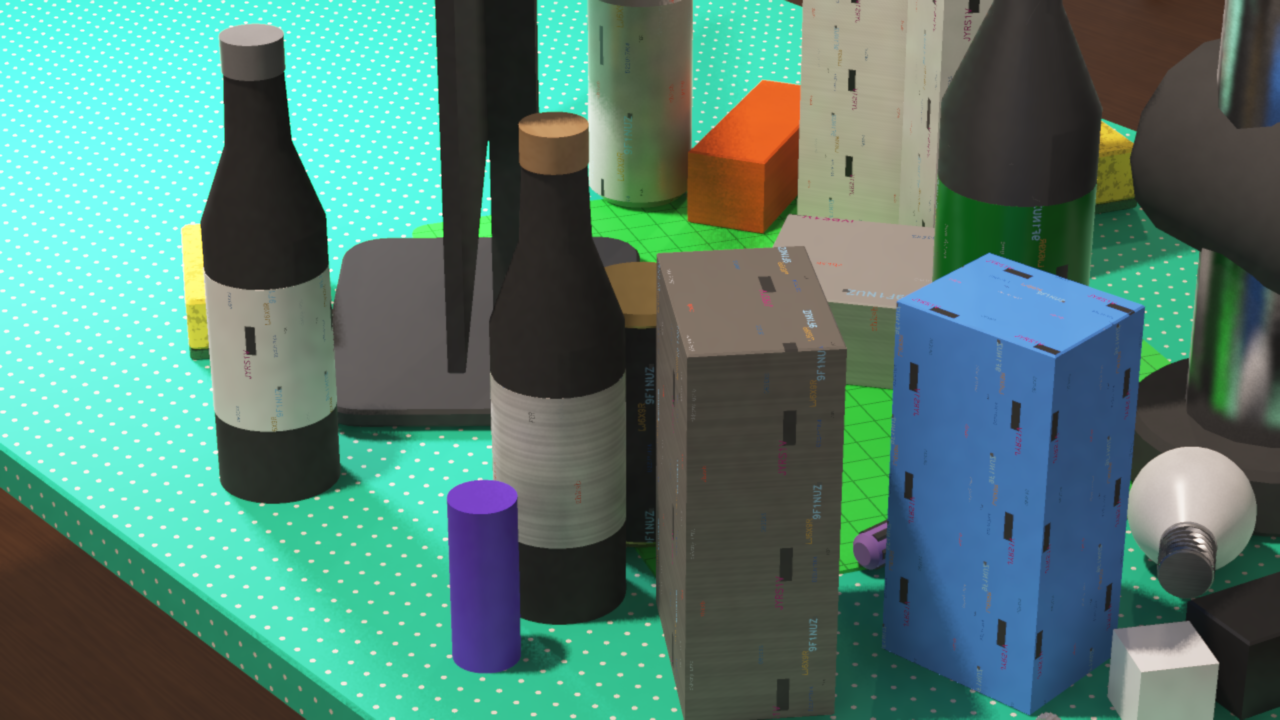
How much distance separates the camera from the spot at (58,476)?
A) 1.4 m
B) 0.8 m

A)

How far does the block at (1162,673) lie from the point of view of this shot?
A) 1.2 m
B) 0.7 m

A)

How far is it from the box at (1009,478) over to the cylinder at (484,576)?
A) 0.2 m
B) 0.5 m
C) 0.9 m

A)

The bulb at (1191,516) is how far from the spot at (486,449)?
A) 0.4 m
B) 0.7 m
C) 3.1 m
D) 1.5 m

A)

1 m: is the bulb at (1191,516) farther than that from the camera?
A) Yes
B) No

A)

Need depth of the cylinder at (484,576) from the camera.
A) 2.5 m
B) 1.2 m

B)

